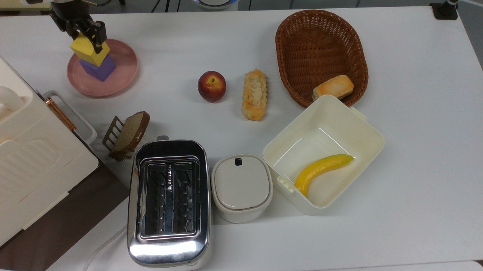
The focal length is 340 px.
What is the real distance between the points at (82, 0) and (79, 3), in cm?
1.1
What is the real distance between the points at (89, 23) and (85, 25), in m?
0.011
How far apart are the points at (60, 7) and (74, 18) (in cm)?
3.6
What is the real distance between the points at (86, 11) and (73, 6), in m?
0.040
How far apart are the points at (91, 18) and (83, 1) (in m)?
0.047
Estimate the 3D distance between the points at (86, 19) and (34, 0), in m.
0.111
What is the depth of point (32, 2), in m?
0.702
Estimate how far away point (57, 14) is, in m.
0.762
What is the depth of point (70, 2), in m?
0.734
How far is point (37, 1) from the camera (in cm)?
70.4
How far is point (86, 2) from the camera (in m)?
0.774
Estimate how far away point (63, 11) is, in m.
0.746
